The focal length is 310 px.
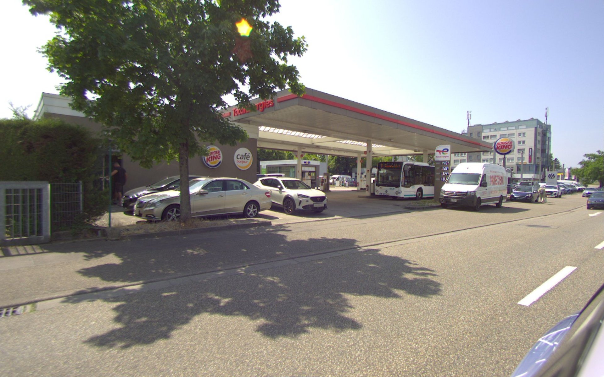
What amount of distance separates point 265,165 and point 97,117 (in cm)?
5256

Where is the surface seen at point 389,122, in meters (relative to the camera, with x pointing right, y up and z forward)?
(5.82, 3.81, 19.92)

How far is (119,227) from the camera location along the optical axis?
7264 mm

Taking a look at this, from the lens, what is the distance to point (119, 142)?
8005 millimetres

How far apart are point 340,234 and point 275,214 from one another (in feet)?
14.3

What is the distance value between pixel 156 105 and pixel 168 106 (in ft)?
0.93

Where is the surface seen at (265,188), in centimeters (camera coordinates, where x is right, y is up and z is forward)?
(-127, -14, 1211)

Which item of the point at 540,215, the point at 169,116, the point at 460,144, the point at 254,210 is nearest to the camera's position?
the point at 169,116

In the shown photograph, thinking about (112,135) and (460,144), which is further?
(460,144)

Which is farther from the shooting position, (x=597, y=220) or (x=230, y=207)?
(x=597, y=220)

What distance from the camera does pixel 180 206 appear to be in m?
8.78

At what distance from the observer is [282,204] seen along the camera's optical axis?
13505 millimetres

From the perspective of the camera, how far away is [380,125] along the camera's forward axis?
69.9ft

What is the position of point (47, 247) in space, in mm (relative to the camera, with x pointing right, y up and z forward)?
(-4857, -1167, 6061)

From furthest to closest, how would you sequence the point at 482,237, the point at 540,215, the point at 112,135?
the point at 540,215, the point at 482,237, the point at 112,135

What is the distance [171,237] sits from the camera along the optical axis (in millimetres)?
7574

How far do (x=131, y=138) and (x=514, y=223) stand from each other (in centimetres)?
1385

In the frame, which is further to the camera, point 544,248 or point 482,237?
point 482,237

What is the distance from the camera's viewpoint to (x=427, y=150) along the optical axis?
34282 mm

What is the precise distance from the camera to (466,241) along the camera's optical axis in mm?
8519

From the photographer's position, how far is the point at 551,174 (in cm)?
4966

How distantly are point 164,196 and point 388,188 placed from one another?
1842 centimetres

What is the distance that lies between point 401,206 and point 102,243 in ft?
48.3
